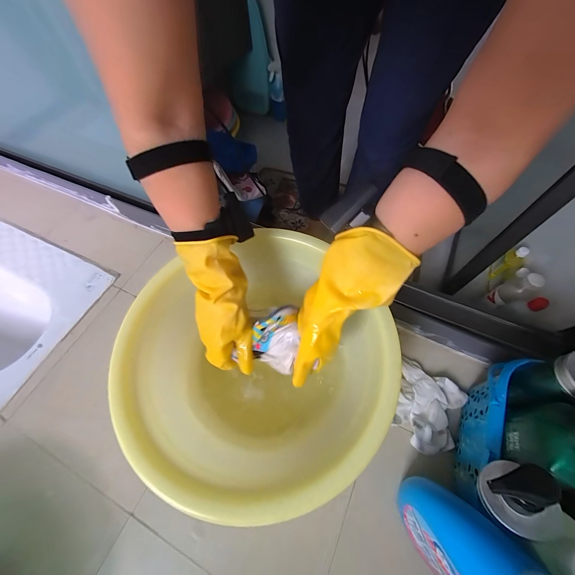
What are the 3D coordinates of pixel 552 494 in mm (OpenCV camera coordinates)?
(228, 178, 215)

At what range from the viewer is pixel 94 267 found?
61.0 centimetres

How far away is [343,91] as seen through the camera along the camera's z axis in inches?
18.17

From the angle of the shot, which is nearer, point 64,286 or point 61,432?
point 61,432

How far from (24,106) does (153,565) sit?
1208 mm

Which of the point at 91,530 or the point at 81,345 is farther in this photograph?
the point at 81,345

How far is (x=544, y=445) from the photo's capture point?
0.843 feet

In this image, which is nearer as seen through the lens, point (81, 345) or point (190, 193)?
point (190, 193)

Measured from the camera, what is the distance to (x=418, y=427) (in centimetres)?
42.0

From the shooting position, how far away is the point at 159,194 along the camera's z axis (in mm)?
267

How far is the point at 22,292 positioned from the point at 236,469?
2.927 ft

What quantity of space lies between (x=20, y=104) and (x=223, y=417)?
109.9cm

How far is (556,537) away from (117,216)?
956 millimetres

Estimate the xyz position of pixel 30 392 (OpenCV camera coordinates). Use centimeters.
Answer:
(-49.7, 20.3, 48.3)

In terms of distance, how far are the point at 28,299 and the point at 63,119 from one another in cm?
60.3

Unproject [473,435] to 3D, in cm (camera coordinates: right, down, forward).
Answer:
(27.9, 22.1, 37.4)

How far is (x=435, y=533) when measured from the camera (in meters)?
0.280

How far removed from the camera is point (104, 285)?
0.591 meters

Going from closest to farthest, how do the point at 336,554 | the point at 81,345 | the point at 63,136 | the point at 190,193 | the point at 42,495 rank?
1. the point at 190,193
2. the point at 336,554
3. the point at 42,495
4. the point at 81,345
5. the point at 63,136

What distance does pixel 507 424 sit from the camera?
31.1 cm

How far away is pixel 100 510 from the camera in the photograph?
1.311 feet

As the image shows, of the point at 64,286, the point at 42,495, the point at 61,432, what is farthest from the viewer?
the point at 64,286

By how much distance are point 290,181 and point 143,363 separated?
0.913m
